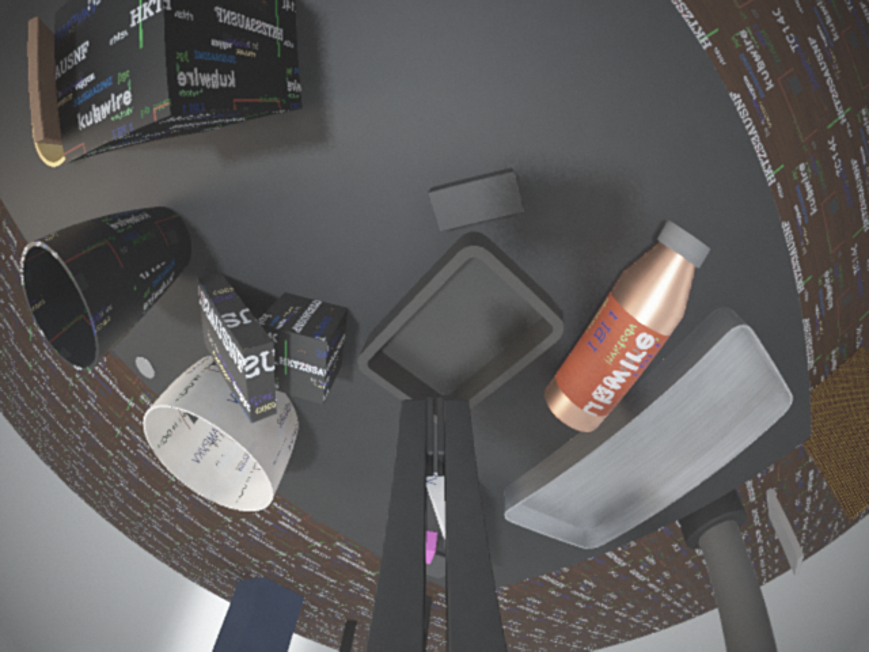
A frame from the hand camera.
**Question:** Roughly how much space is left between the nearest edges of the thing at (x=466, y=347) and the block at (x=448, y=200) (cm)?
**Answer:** 0.9 centimetres.

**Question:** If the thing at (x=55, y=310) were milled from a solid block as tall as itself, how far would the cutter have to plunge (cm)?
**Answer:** 10.2 centimetres.

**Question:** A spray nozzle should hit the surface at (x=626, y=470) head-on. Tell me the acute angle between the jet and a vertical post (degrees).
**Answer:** 0 degrees.

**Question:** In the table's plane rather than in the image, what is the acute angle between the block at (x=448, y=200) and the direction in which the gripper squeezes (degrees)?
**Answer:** 16 degrees.

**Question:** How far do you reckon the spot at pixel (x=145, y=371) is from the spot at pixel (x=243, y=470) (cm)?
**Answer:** 14.2 centimetres.

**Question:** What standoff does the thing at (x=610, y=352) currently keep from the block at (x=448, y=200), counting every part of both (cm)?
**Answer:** 6.9 centimetres.

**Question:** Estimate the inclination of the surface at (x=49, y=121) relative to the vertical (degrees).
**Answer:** 41 degrees.

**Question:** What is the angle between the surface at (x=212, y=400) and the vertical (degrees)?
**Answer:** 1 degree.

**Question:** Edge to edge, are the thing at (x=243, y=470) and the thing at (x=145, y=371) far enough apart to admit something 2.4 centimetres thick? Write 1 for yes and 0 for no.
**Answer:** 1

